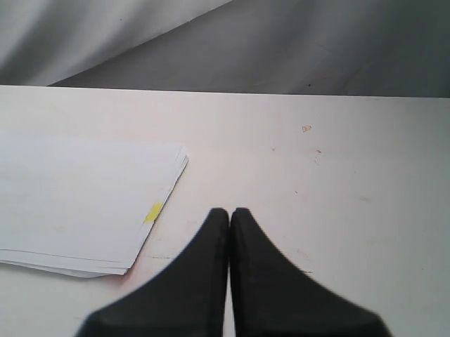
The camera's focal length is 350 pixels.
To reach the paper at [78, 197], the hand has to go left.
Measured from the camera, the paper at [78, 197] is 40.8 cm away.
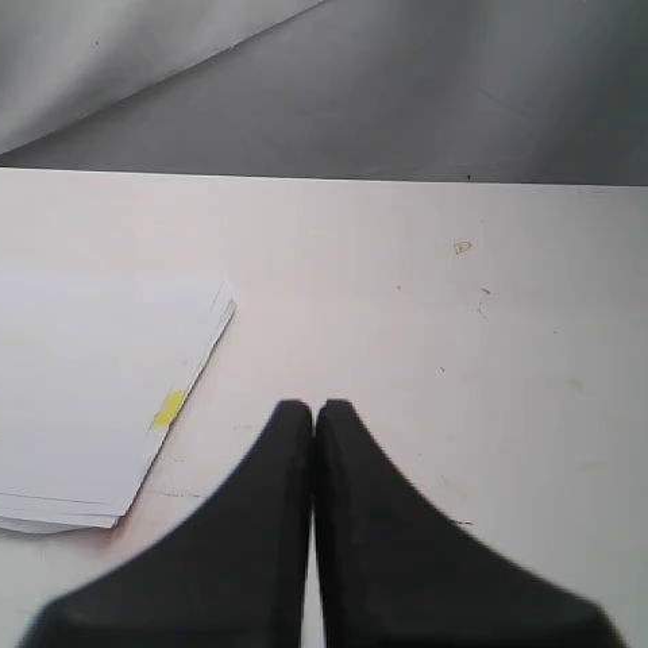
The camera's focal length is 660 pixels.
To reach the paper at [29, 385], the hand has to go left.
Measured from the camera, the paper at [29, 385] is 40.6 cm away.
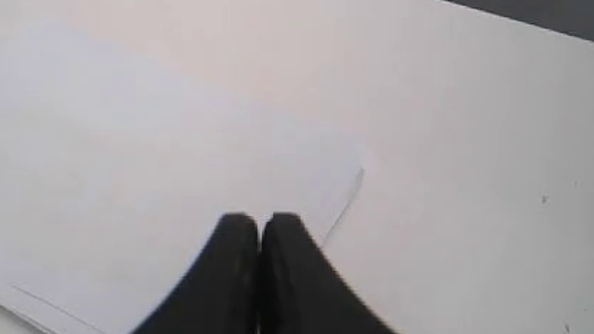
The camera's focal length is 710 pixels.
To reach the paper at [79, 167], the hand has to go left.
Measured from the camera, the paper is 49.0 cm away.
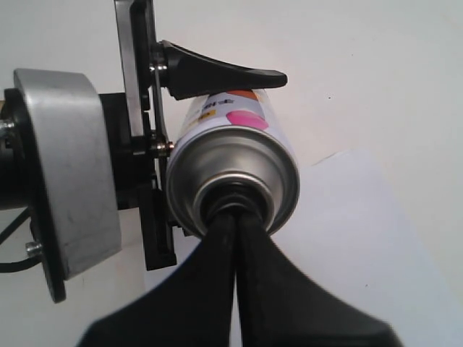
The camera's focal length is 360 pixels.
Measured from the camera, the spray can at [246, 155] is 14.8 cm away.
